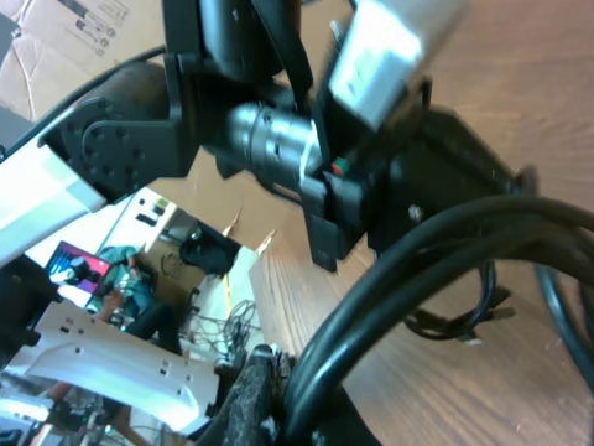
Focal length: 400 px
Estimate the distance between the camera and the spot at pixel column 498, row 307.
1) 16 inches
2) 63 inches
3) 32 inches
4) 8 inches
1
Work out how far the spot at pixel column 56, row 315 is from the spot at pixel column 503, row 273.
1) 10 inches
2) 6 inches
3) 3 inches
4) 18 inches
4
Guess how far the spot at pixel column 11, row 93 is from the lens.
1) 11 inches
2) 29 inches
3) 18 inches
2
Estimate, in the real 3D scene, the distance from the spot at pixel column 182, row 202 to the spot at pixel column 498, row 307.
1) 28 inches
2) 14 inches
1
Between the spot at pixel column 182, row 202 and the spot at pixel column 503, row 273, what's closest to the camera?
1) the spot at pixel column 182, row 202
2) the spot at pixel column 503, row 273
2
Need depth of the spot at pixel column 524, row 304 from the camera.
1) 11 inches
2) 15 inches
2
